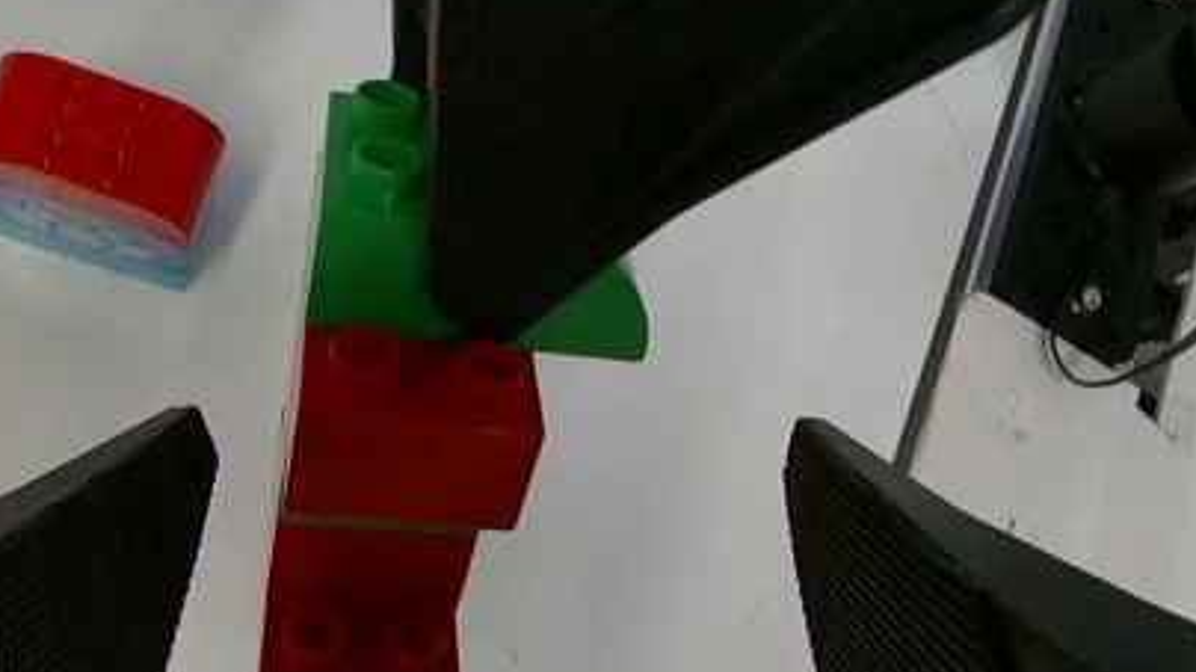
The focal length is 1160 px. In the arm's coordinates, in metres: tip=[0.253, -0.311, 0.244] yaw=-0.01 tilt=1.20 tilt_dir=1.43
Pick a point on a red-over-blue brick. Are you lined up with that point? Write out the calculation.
Red-over-blue brick: pixel (93, 161)
Where the gripper would land if lowered vertically: (491, 438)
Error right in the image ≈ -0.065 m
Error up in the image ≈ 0.091 m
Image right, in the arm's axes = (cos(yaw), sin(yaw)) = (cos(-0.01), sin(-0.01)) = (1.000, -0.010)
Image up, in the arm's axes = (-sin(yaw), cos(yaw)) = (0.010, 1.000)
Move = error right × image right + error up × image up = -0.065 × (1.000, -0.010) + 0.091 × (0.010, 1.000) = (-0.064, 0.092) m
Goal = tip + move = (0.253, -0.311) + (-0.064, 0.092) = (0.189, -0.219) m
Length of the move = √((-0.064)² + 0.092²) = 0.112 m
Lined up (within 0.02 m)? 0.112 ≥ 0.02, so no
